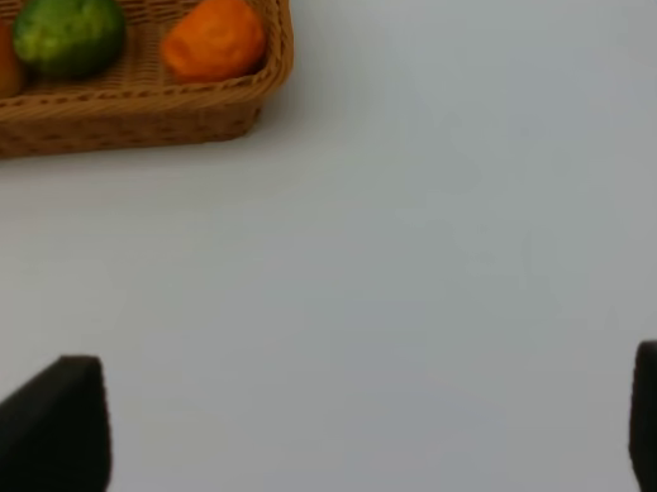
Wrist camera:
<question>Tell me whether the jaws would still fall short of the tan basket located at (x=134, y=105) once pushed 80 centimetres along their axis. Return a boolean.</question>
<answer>False</answer>
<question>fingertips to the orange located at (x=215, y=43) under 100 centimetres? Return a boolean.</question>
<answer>True</answer>
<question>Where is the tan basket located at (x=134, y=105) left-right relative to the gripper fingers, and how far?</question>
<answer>Left: 13.4 centimetres.</answer>
